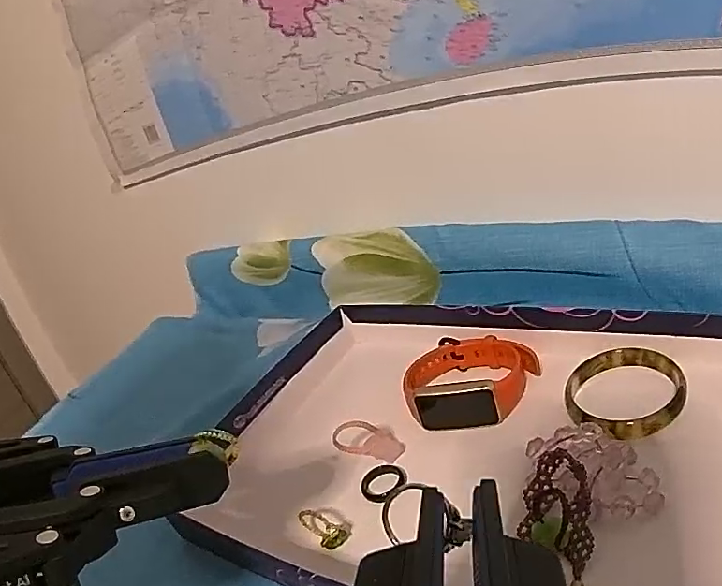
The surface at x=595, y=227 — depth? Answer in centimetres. 34.7 cm
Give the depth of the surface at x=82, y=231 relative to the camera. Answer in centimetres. 82.9 cm
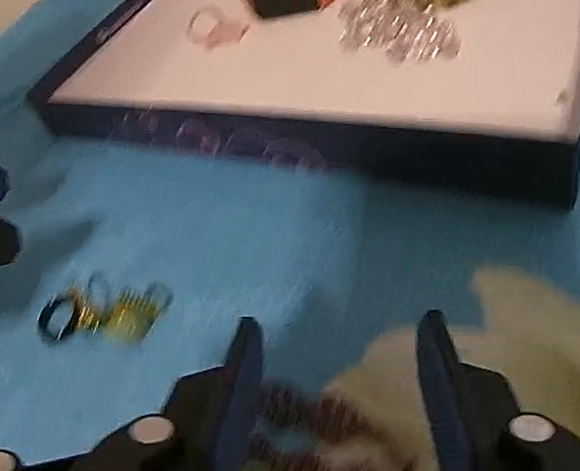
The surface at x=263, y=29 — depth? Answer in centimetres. 29.6 cm
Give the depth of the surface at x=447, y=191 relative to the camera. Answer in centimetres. 18.1 cm
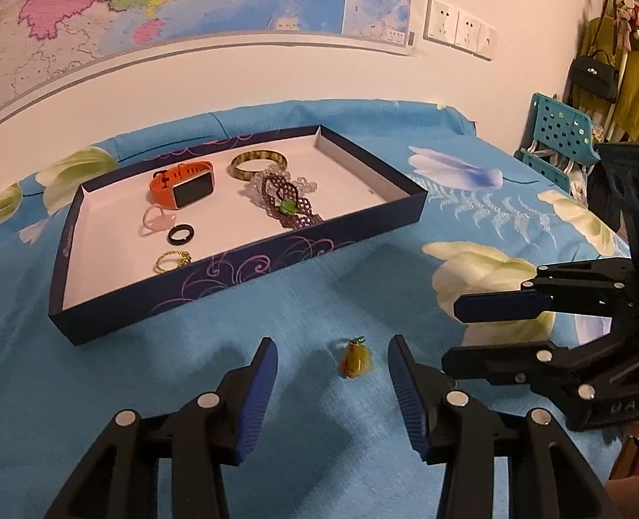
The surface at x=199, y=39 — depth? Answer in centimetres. 26.9 cm
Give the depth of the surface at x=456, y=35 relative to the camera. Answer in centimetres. 41.7 cm
